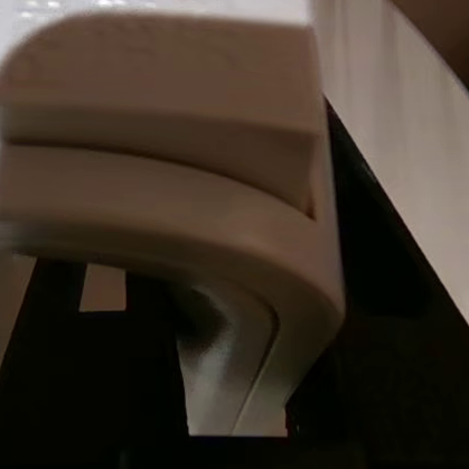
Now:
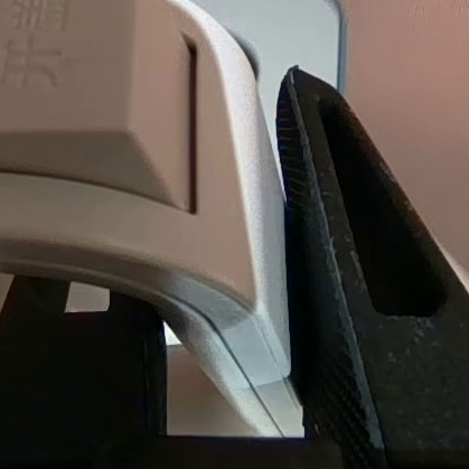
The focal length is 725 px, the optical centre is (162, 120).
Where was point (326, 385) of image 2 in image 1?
on the gripper
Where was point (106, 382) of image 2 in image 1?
on the gripper
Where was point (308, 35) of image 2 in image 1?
out of view
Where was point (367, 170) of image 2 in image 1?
on the gripper
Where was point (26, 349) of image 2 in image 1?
on the gripper
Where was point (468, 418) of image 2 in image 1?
on the gripper
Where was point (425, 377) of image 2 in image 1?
on the gripper
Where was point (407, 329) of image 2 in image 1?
on the gripper
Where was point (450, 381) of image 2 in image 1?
on the gripper
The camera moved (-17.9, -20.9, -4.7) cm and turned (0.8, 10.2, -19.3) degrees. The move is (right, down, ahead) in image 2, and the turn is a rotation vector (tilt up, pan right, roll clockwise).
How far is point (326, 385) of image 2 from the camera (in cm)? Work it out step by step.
Same point in image 1: it moves with the camera, so can't triangulate
Depth by eye: about 8.2 cm
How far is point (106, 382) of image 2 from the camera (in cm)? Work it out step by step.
Same point in image 1: it moves with the camera, so can't triangulate
Depth by eye: about 7.5 cm
